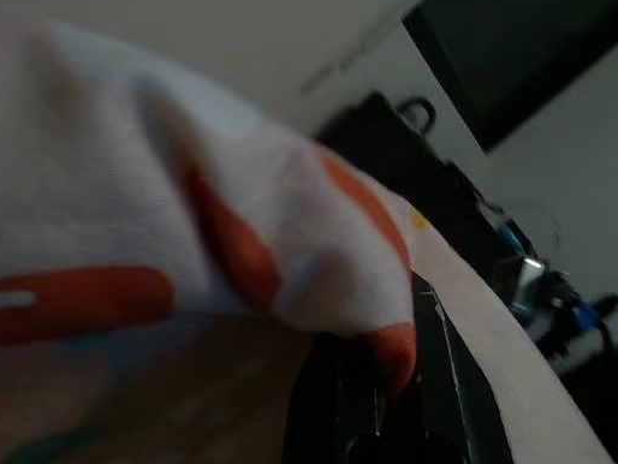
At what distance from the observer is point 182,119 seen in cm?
6.5

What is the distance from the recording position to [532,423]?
0.097m

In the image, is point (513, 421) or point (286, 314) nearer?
point (286, 314)

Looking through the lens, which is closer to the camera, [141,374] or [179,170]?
[179,170]

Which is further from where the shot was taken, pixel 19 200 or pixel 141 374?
pixel 141 374

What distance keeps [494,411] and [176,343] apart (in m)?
0.062

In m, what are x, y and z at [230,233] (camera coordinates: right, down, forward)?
(-0.010, 0.000, 0.064)

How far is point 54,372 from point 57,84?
62mm

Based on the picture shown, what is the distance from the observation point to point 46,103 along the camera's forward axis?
0.065m

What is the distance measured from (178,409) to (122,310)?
53 mm

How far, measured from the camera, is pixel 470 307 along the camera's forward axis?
118 mm

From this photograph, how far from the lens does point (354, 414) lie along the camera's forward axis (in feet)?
0.216

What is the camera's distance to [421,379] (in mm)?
68

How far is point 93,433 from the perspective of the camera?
0.107 metres

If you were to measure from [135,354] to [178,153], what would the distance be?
0.053 meters

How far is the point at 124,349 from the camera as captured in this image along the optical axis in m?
0.099

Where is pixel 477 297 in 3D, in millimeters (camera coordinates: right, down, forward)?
(42, 16, 120)

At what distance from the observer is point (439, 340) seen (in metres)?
0.074

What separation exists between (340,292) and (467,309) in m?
0.063

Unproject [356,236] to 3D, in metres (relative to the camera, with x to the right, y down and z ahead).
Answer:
(0.007, 0.001, 0.067)

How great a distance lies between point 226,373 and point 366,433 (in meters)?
0.048
